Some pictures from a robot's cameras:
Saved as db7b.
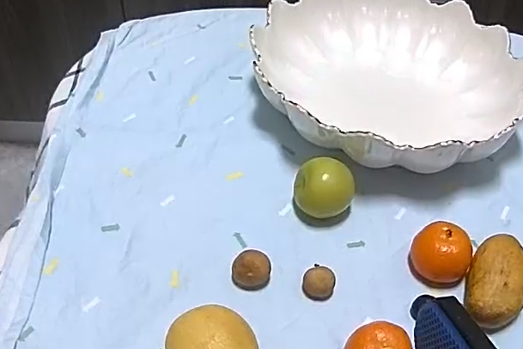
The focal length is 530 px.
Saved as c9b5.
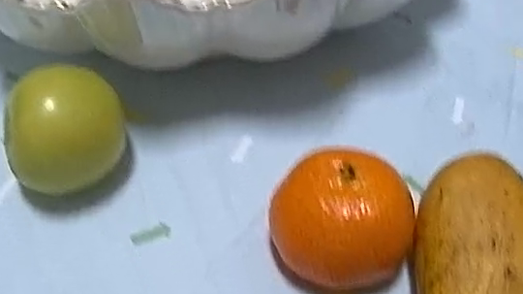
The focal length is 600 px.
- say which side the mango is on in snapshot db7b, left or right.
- right
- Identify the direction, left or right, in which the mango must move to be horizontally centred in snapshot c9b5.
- left
